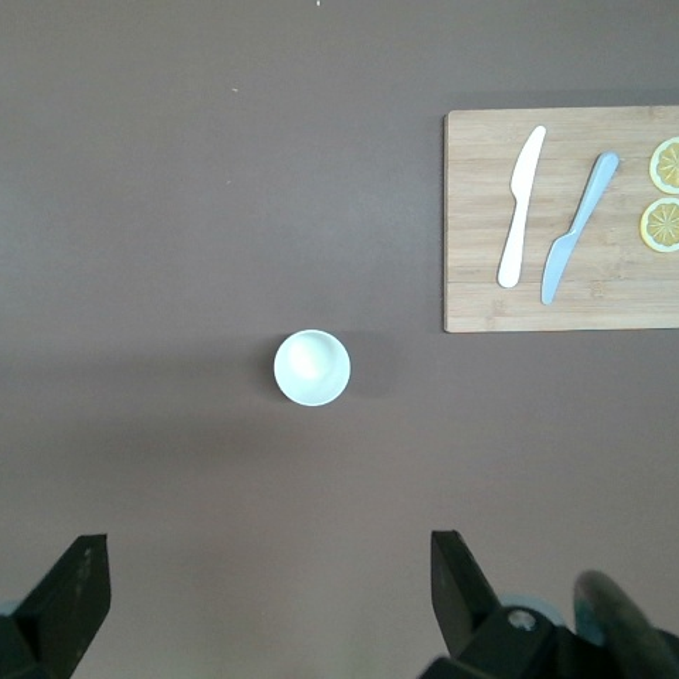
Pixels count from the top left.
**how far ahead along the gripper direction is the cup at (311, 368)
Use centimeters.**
41.8 cm.

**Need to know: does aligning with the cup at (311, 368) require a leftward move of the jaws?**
No.

